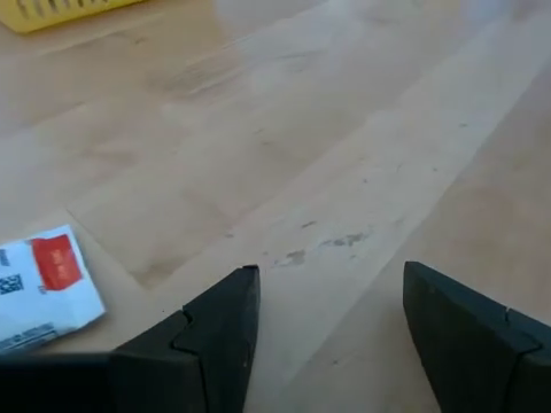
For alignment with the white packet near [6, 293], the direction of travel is left.
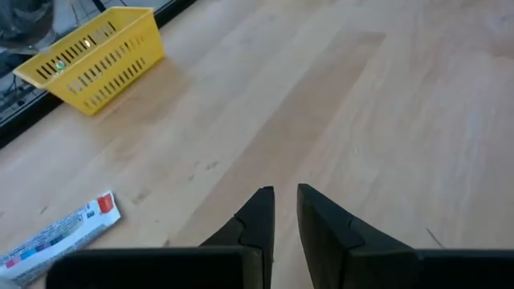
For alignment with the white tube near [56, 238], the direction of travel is left.
